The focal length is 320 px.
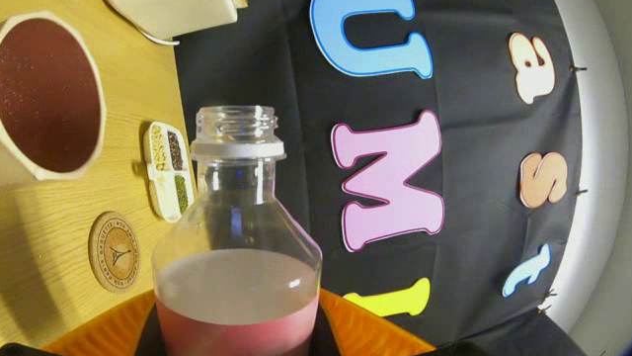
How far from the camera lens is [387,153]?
2.564 ft

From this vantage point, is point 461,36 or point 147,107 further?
point 461,36

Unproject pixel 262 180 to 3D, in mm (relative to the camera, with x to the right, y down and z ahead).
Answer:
(-17, 1, 105)

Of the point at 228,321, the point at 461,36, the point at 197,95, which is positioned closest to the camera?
the point at 228,321

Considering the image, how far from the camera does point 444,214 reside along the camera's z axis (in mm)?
834

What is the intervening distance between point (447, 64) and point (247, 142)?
0.86 meters

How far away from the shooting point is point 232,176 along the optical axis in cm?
10.1

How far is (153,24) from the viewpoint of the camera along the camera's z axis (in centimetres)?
40.1

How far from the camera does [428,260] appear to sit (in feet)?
2.77

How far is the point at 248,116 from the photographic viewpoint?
0.10 meters

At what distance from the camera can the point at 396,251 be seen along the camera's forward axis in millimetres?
822

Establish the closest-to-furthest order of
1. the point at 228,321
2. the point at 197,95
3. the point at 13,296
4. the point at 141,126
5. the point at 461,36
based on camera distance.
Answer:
the point at 228,321 → the point at 13,296 → the point at 141,126 → the point at 197,95 → the point at 461,36

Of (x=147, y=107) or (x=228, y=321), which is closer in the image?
(x=228, y=321)

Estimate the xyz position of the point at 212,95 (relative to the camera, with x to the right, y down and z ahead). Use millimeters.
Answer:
(-234, -220, 699)

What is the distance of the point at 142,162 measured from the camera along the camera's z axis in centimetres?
34.9

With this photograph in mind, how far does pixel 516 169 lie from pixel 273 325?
3.331 ft

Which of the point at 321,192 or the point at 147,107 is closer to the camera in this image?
the point at 147,107

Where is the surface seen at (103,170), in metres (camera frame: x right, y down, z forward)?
(-0.204, -0.005, 0.265)

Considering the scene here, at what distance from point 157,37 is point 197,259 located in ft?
1.73

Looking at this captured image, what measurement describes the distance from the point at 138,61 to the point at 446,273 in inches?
37.71

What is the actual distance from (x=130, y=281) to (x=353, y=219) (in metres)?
0.60

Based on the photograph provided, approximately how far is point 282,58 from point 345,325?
2.368 feet

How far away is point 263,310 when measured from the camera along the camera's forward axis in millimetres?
93
